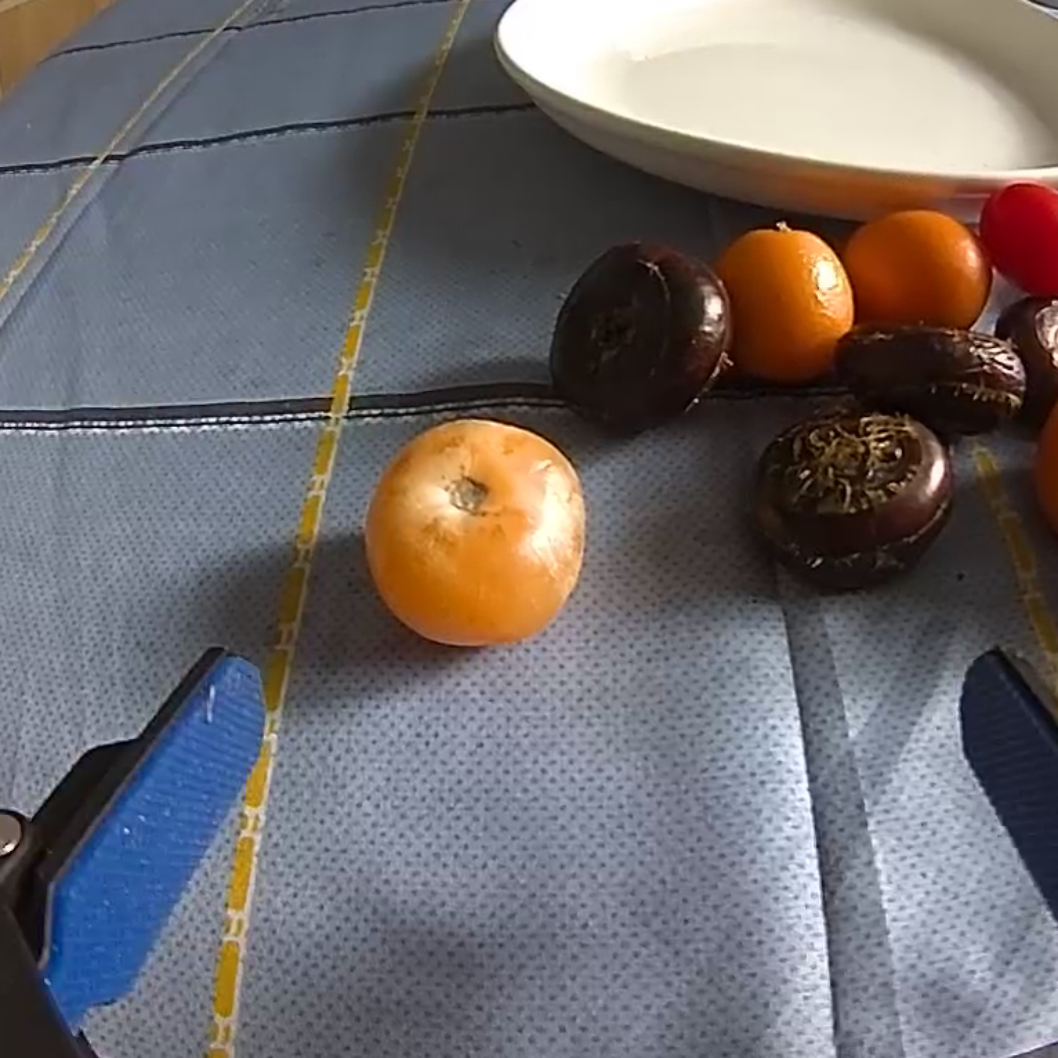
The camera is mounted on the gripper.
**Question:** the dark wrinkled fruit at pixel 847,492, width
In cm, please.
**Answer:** 4.0 cm.

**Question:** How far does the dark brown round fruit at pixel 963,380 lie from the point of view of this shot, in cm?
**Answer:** 16.9 cm.

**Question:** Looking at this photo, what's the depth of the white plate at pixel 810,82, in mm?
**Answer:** 328 mm.

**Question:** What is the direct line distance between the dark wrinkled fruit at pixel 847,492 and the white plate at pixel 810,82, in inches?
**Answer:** 9.2 in.

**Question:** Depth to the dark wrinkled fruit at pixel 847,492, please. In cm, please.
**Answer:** 15.8 cm.

